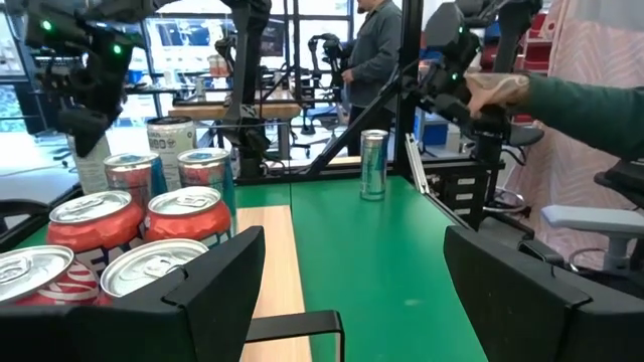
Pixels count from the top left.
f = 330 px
A helper must lay a rope straight from the camera to one object. Which requires the shortest rope, the red Coke can at (45, 280) or the blue can at (204, 162)? Format: JSON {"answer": "the red Coke can"}
Between the tall white can at (171, 130) and the image centre, which has the larger pixel x-coordinate, the object or the centre? Format: JSON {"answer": "the centre"}
Which direction in the picture, right or left, would the red Coke can at (45, 280) travel if it were pushed directly away from the gripper? Format: JSON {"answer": "left"}
First claim: the red Coke can at (45, 280) is not nearer the camera than the tall white can at (171, 130). Second claim: the tall white can at (171, 130) is not nearer the camera than the red Coke can at (45, 280). Which is mistaken, the second claim or the first claim? Format: JSON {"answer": "the first claim"}
A tight bounding box around the red Coke can at (45, 280) must grow to also include the blue can at (204, 162). Which side edge has to be pushed outward, the right or left one? Format: JSON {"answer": "right"}
Which is safer from a crop that removes the top part of the photo, the blue can at (204, 162) or the red Coke can at (45, 280)? Format: JSON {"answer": "the red Coke can"}
